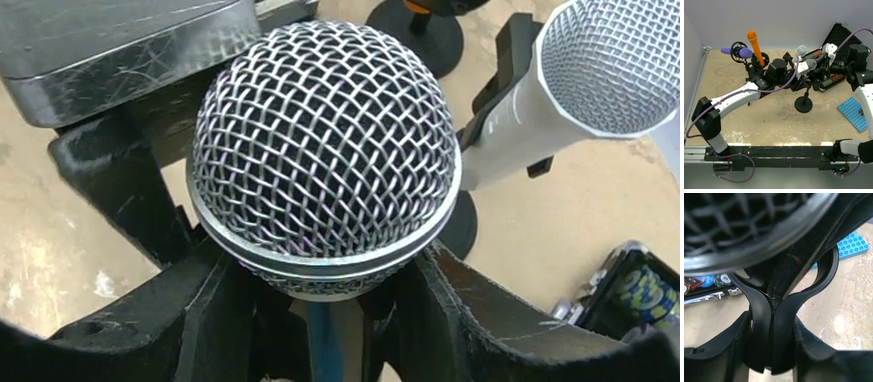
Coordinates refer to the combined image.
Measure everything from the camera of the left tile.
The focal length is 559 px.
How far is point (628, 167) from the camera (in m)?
0.571
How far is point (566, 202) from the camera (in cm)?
54.4
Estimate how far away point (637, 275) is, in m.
0.474
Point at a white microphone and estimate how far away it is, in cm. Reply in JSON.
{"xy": [613, 55], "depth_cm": 15.8}
